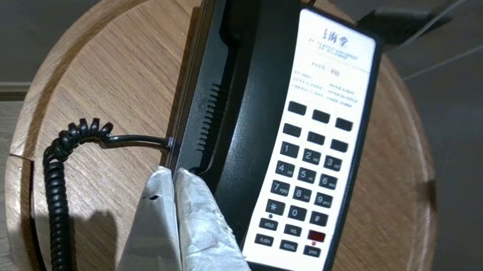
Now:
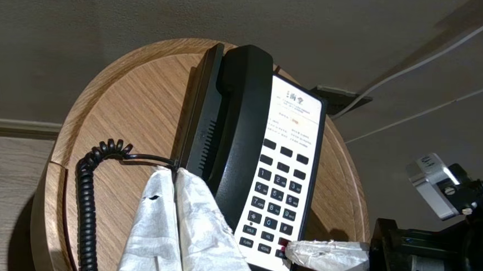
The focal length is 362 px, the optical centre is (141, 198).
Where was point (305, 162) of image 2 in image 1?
[348, 127]
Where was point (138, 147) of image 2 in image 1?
[124, 124]
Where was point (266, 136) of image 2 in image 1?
[292, 98]
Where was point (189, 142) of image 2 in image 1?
[185, 113]
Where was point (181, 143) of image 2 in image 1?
[177, 114]
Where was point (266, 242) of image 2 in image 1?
[291, 237]
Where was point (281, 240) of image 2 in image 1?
[311, 234]
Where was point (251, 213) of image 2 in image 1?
[270, 202]
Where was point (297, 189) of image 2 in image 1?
[336, 166]
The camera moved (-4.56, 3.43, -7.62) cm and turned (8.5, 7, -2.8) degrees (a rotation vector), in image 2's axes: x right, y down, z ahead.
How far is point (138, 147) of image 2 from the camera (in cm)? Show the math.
In image 1: (124, 124)
Lens distortion: small
Corrected for the turn = (124, 124) rotated by (-8.5, -7, 2.8) degrees = (82, 176)
Parallax in x = 82 − 138 = -56 px
Pixels from centre = 82 − 141 = -59 px
Depth = (focal length × move right − pixels from centre × move ahead) ÷ parallax = (362 × (-4.56) − (-59) × (-7.62)) ÷ (-56) = (-1650.72 − 449.58) ÷ (-56) = -2100.3 ÷ (-56) = 37.5 cm
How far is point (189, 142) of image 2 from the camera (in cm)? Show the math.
In image 1: (185, 113)
Lens distortion: small
Corrected for the turn = (185, 113) rotated by (-8.5, -7, 2.8) degrees = (143, 170)
Parallax in x = 143 − 189 = -46 px
Pixels from centre = 143 − 141 = 2 px
Depth = (focal length × move right − pixels from centre × move ahead) ÷ parallax = (362 × (-4.56) − 2 × (-7.62)) ÷ (-46) = (-1650.72 − (-15.24)) ÷ (-46) = -1635.48 ÷ (-46) = 35.6 cm
